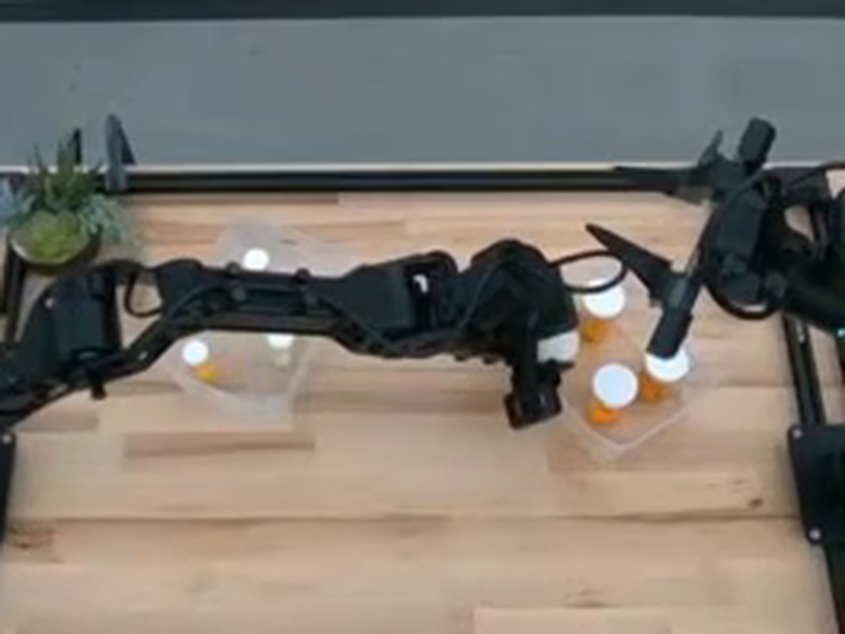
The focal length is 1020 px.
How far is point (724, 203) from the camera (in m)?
0.676
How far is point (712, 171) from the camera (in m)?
0.728
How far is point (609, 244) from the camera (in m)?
0.755
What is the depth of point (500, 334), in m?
0.931
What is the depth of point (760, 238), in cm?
67.2
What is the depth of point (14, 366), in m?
0.821
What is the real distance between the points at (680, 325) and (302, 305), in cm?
29.1
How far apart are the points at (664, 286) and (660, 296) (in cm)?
0.7
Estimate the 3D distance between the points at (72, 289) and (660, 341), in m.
0.439
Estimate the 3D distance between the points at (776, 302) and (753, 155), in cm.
10.5
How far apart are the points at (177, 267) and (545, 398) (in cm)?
36.8
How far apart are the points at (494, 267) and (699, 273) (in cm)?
17.0
